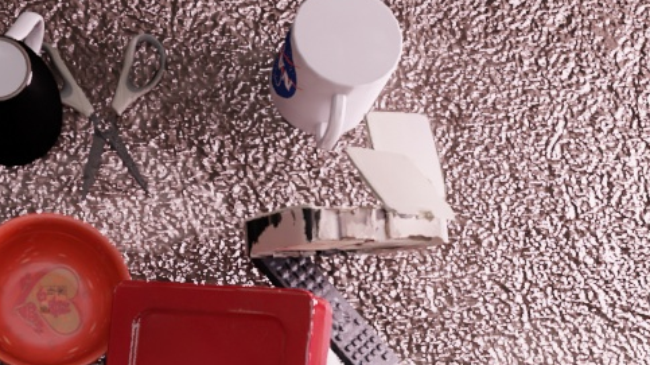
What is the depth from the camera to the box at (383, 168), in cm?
93.5
